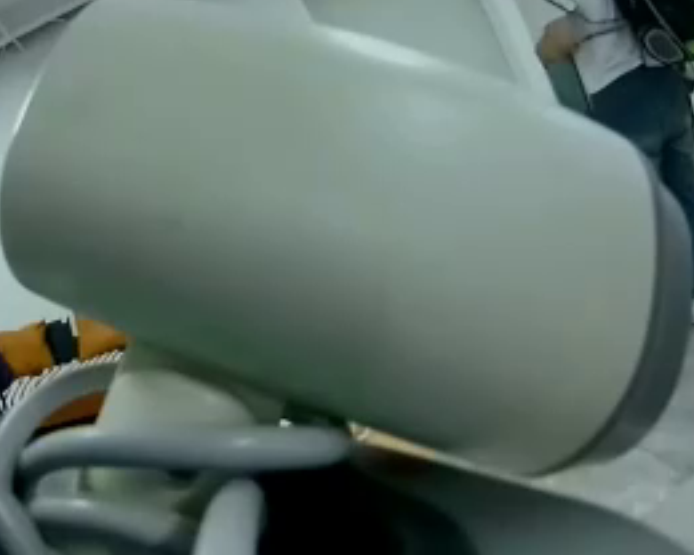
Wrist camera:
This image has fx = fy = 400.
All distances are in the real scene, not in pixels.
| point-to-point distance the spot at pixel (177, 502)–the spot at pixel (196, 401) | 2.1 centimeters. |
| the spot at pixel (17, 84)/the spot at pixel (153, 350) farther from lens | The spot at pixel (17, 84). |
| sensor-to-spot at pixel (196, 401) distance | 7.7 centimeters. |
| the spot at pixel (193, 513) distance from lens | 7.0 centimeters. |
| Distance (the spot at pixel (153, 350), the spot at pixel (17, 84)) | 297.8 centimeters. |
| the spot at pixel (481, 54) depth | 319.5 centimeters. |
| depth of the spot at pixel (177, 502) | 7.0 centimeters. |
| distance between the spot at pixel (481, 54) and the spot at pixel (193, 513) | 376.9 centimeters. |
